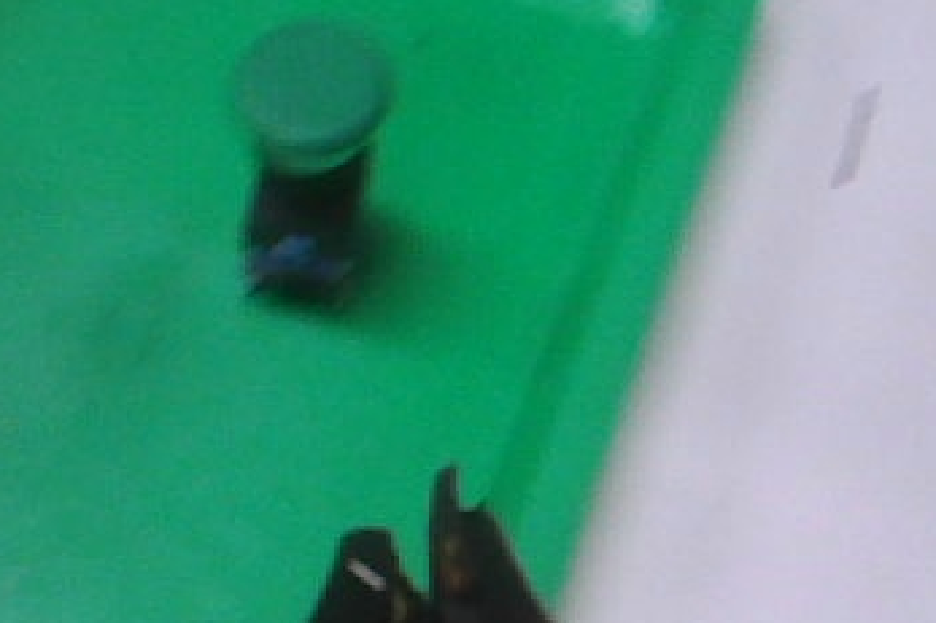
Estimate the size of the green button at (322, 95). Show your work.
Actual size ~ 3.5 cm
Endpoints: (238, 95), (389, 95)
Apparent size = 389 - 238 = 151 px
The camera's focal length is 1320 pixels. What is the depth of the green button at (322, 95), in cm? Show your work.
Depth = focal length * actual size / apparent size = 1320 * 3.5 / 151 = 30.6 cm
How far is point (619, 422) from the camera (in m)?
0.322
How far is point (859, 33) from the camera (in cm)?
43.1
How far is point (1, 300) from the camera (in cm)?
36.1
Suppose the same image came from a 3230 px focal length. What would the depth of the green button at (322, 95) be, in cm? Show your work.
Depth = focal length * actual size / apparent size = 3230 * 3.5 / 151 = 74.9 cm
